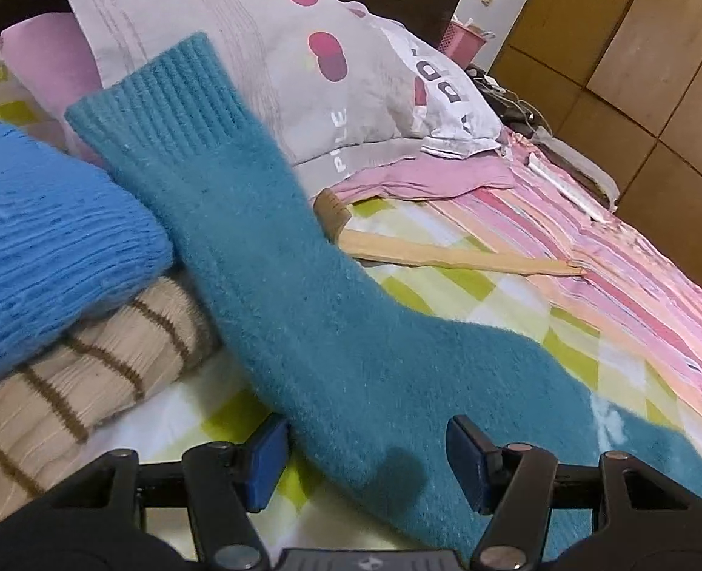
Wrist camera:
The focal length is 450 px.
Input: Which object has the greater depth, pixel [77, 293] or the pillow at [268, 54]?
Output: the pillow at [268, 54]
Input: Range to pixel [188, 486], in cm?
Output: approx. 8.0 centimetres
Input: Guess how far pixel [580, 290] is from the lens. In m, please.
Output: approx. 0.490 metres
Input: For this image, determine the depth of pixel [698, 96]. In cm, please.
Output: approx. 142.1 centimetres
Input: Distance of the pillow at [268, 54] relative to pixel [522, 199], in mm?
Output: approx. 517 millimetres
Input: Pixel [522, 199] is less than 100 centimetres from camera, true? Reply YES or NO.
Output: YES
